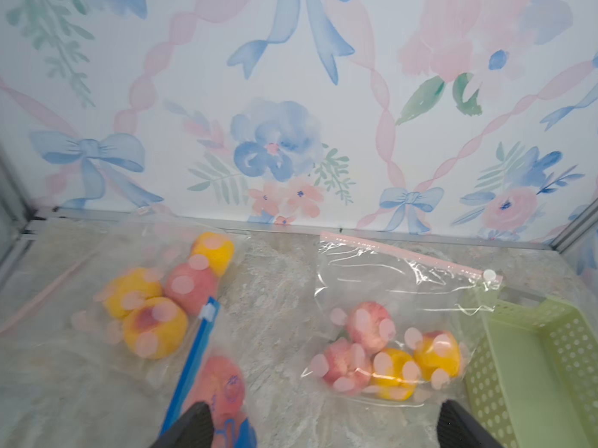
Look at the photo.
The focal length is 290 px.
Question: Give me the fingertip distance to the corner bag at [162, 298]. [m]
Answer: About 0.325 m.

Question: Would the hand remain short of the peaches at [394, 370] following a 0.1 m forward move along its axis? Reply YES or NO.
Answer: YES.

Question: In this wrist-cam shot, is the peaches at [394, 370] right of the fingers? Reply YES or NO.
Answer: YES.

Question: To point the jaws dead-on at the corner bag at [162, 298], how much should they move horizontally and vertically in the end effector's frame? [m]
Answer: Left by 0.200 m, down by 0.122 m.

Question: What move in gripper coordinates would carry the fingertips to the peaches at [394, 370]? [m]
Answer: Right by 0.081 m, down by 0.196 m, forward by 0.189 m.

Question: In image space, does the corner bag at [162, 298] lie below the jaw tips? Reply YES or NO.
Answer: NO.

